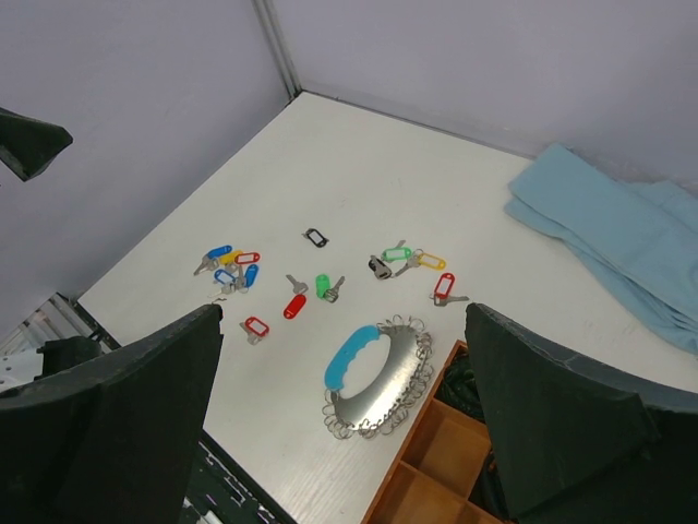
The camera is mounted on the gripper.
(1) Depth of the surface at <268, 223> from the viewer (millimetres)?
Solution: 831 mm.
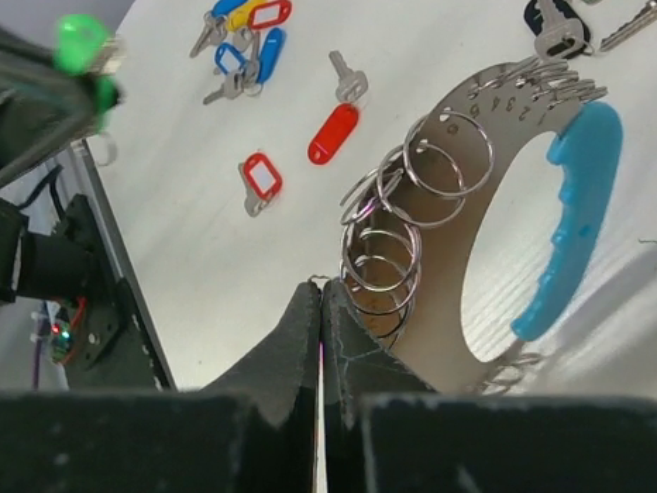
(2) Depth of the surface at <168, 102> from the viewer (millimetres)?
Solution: 538 mm.
